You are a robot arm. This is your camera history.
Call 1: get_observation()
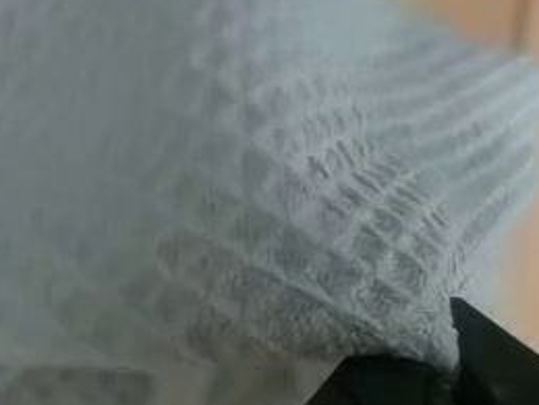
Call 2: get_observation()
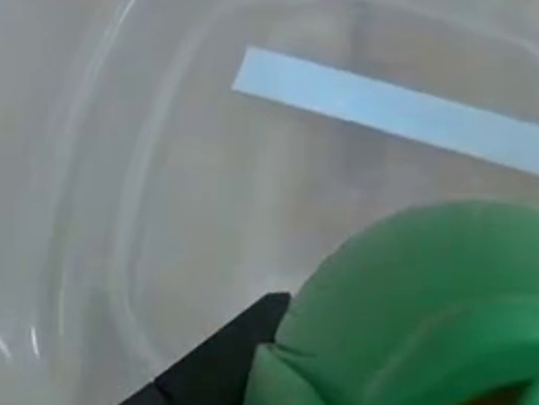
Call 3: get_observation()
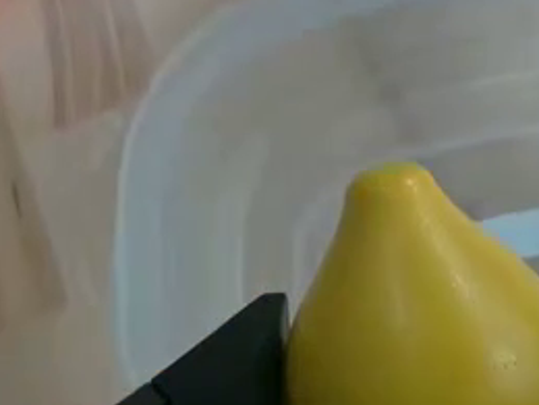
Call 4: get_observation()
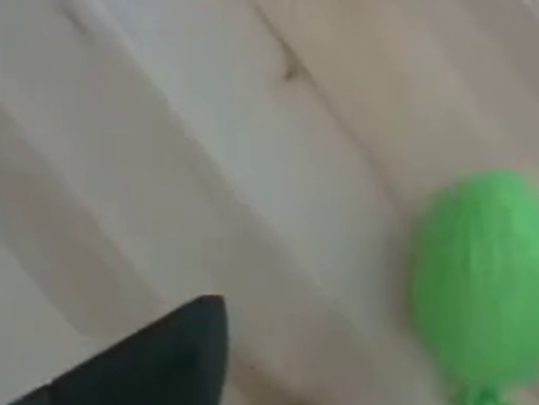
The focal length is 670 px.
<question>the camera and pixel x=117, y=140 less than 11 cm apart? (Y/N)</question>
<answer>N</answer>
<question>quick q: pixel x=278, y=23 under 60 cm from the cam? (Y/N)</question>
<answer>Y</answer>
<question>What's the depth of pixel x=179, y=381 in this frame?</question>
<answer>Looks like 8.4 cm.</answer>
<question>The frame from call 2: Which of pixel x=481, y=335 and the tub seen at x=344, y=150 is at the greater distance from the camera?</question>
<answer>The tub seen at x=344, y=150, I'd say.</answer>
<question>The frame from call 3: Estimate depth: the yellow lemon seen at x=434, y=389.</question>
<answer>Around 7.6 cm.</answer>
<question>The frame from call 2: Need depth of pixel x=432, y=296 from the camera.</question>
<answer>Depth: 6.7 cm.</answer>
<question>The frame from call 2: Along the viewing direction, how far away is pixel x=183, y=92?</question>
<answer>Close to 17.4 cm.</answer>
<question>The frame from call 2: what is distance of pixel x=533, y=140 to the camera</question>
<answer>It's 15.7 cm away.</answer>
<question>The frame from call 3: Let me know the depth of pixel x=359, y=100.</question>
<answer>Around 18.4 cm.</answer>
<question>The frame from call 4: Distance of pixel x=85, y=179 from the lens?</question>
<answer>Looks like 24.7 cm.</answer>
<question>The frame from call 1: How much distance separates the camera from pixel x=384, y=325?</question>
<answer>Maybe 8.9 cm.</answer>
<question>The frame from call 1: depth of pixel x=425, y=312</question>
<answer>About 9.2 cm.</answer>
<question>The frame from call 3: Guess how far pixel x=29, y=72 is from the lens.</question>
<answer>Roughly 20.6 cm from the viewpoint.</answer>
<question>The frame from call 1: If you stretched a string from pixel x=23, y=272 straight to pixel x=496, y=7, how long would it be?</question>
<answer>Straight line: 20.9 cm.</answer>
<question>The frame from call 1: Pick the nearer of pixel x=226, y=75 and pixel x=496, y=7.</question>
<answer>Pixel x=226, y=75 is closer.</answer>
